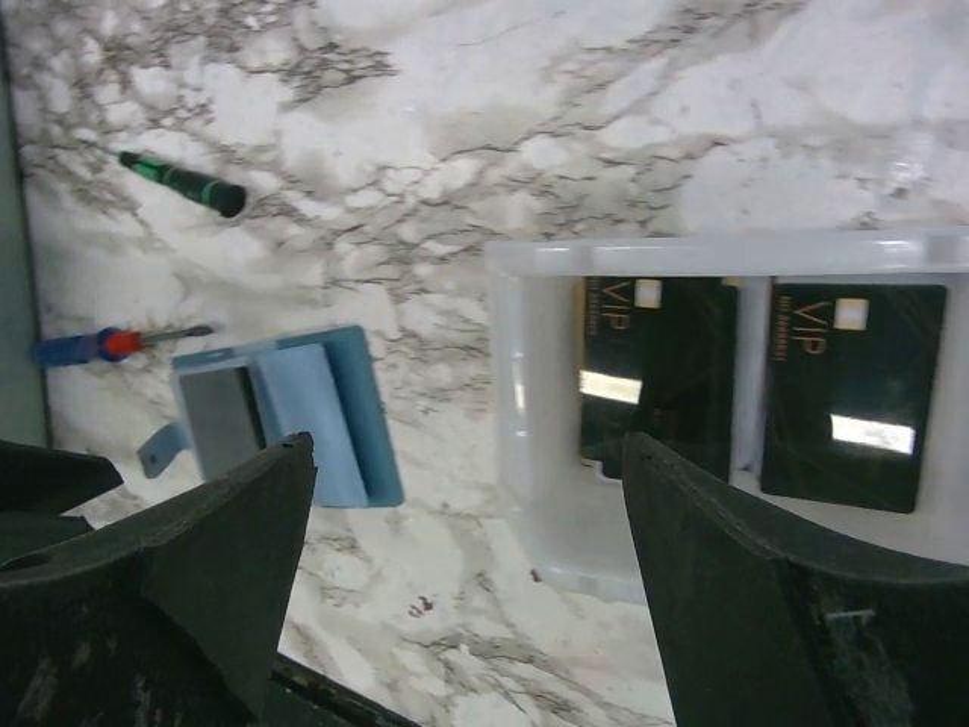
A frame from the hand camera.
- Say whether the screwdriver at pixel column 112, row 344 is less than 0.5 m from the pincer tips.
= Yes
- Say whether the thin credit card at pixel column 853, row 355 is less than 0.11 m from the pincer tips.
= No
